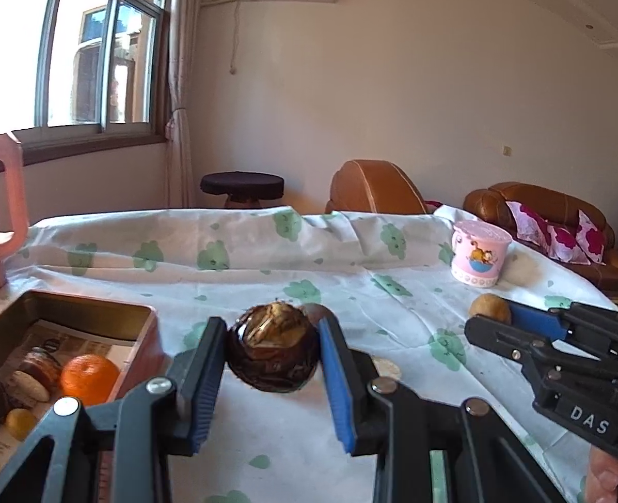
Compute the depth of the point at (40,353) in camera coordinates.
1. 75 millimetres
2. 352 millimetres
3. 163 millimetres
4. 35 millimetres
3
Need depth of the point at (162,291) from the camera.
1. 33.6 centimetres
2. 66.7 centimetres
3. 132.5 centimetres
1
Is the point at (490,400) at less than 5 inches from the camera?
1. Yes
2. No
2
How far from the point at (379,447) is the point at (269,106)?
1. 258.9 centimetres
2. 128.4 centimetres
1
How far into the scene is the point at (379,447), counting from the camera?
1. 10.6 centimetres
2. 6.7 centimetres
2
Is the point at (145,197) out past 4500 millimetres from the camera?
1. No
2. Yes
1
